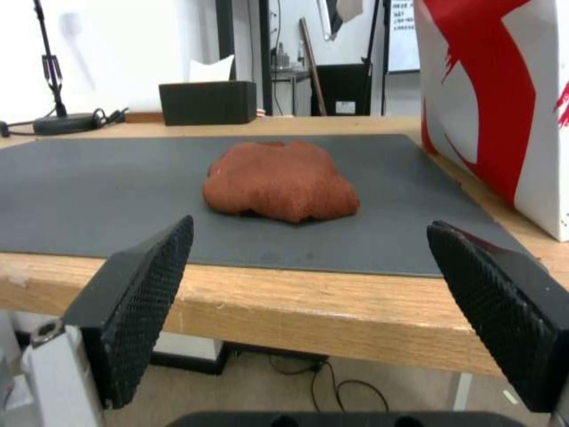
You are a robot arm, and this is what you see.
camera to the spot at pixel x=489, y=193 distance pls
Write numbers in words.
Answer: Thirty-seven centimetres
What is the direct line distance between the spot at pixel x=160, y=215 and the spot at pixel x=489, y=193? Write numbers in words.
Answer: Forty-two centimetres
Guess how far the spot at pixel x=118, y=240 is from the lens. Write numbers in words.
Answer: Thirty-two centimetres
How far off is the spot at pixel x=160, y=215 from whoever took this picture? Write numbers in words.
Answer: Thirty-six centimetres
